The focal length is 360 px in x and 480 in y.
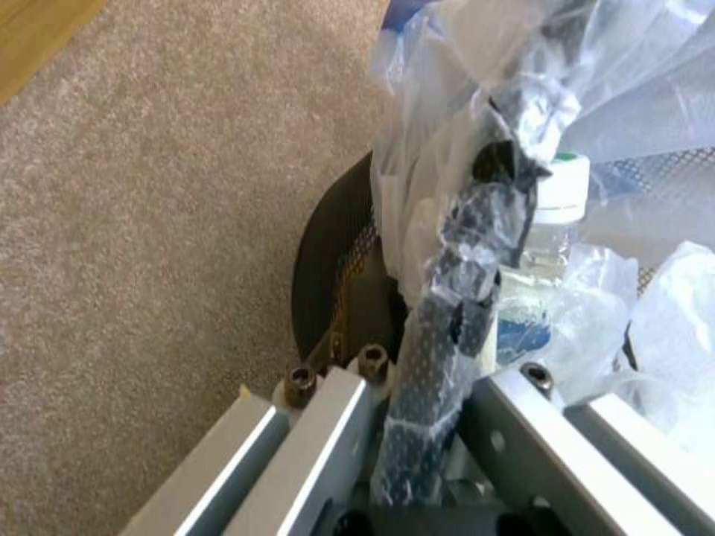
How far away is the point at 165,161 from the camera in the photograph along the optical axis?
1.058 ft

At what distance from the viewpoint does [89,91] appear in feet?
1.01

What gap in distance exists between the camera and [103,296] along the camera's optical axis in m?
0.29

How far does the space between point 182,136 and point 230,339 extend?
0.485ft

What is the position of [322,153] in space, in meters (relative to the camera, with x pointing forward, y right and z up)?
(0.386, -0.035, 0.094)

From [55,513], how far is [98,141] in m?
0.22

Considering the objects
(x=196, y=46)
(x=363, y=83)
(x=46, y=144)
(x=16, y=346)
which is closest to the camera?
(x=16, y=346)

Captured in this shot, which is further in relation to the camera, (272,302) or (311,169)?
(311,169)

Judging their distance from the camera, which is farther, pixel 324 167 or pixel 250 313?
pixel 324 167

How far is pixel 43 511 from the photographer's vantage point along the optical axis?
0.825 ft

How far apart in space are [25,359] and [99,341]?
4.5cm

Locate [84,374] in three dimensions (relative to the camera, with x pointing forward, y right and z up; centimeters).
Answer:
(27.4, -20.7, -5.9)

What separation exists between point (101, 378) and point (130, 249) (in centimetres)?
8.0

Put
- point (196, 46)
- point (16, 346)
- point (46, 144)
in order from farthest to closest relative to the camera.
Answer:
point (196, 46) → point (46, 144) → point (16, 346)

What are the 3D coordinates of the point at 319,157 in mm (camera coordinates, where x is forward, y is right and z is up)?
(384, -38, 91)

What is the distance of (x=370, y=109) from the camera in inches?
16.57

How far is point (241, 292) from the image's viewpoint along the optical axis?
329 millimetres

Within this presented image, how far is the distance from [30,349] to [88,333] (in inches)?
1.41

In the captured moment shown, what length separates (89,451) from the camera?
10.49 inches

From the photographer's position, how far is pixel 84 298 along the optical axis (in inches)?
11.10

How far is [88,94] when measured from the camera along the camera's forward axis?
307 mm

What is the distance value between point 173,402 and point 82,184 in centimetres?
15.5

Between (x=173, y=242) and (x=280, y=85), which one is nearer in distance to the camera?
(x=173, y=242)
